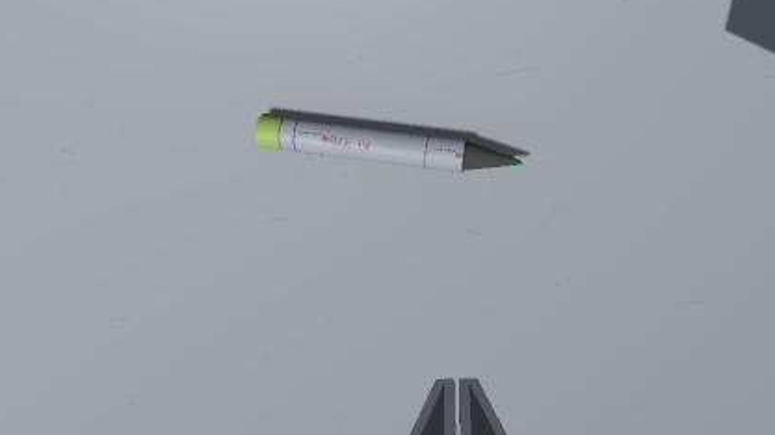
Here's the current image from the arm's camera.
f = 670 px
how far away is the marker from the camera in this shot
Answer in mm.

about 300 millimeters

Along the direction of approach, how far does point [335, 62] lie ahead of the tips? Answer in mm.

about 203 millimeters

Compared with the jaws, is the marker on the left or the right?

left

